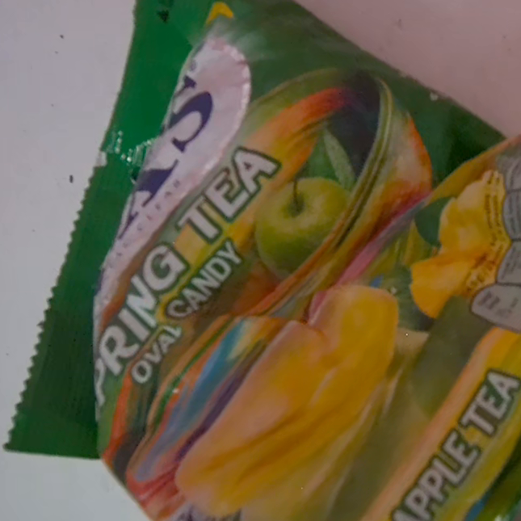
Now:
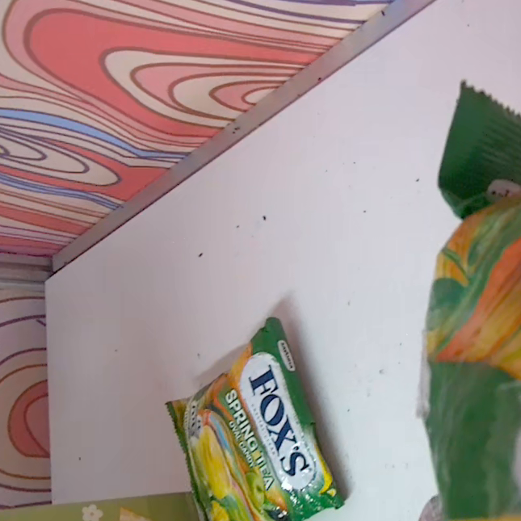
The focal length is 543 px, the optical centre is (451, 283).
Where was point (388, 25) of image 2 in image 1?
out of view
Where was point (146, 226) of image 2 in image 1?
out of view
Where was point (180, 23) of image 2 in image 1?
out of view
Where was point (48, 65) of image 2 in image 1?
out of view
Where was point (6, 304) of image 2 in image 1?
out of view
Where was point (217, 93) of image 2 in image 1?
out of view
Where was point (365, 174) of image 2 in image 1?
out of view
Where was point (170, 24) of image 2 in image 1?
out of view
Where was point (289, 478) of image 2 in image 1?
out of view
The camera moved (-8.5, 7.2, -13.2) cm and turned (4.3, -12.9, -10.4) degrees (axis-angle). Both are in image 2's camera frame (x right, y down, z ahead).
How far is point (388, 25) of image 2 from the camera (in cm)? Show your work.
Same point in image 1: out of view, so can't triangulate
Estimated depth ≈ 41.2 cm
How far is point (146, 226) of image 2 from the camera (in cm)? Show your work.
Same point in image 1: out of view, so can't triangulate
Estimated depth ≈ 57.2 cm
